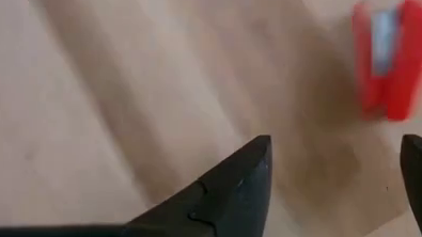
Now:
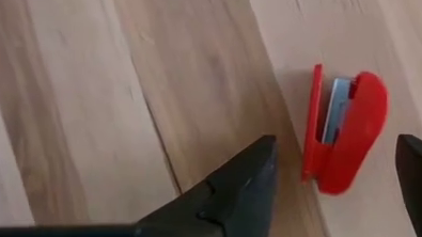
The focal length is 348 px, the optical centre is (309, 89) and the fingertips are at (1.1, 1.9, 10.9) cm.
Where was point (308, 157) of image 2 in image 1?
[364, 92]
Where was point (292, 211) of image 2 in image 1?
[360, 145]
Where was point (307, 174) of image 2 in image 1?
[366, 107]
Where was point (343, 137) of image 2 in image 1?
[396, 64]
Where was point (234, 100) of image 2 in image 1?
[285, 58]
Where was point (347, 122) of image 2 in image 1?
[399, 49]
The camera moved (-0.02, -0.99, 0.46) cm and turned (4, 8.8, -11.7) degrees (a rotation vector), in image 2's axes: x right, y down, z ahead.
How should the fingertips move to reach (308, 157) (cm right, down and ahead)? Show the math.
In image 1: (364, 92)
Lens distortion: small
With the camera's turn undone = (364, 92) rotated by (-4, -8.8, 11.7) degrees = (306, 122)
Shift in y = 122 - 157 = -35 px
Pixels from centre = 122 - 89 = 33 px
Depth = (focal length * move down - pixels from centre * move ahead) / shift = (348 * (-0.99) - 33 * 0.46) / (-35) = (-344.52 - 15.18) / (-35) = -359.7 / (-35) = 10.3 cm
Right of the camera = (x - centre x) * depth / focal length = (308 - 309) * 10.3 / 348 = 0.0 cm
Down from the camera = (y - centre y) * depth / focal length = (157 - 89) * 10.3 / 348 = 2.0 cm
Offset = (right, down, depth) - fingertips = (0.0, 2.0, 10.3) - (1.1, 1.9, 10.9) = (-1.1, 0.1, -0.6) cm
Between the fingers? yes
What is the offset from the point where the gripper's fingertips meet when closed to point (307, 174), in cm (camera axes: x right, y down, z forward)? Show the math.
In image 1: (366, 107)
Lens distortion: small
With the camera's turn undone = (366, 107) rotated by (-4, -8.8, 11.7) degrees = (305, 137)
Shift in y = 137 - 174 = -37 px
Pixels from centre = 137 - 89 = 48 px
Depth = (focal length * move down - pixels from centre * move ahead) / shift = (348 * (-0.99) - 48 * 0.46) / (-37) = (-344.52 - 22.08) / (-37) = -366.6 / (-37) = 9.9 cm
Right of the camera = (x - centre x) * depth / focal length = (307 - 309) * 9.9 / 348 = -0.1 cm
Down from the camera = (y - centre y) * depth / focal length = (174 - 89) * 9.9 / 348 = 2.4 cm
Offset = (right, down, depth) - fingertips = (-0.1, 2.4, 9.9) - (1.1, 1.9, 10.9) = (-1.2, 0.5, -1.0) cm
Between the fingers? yes
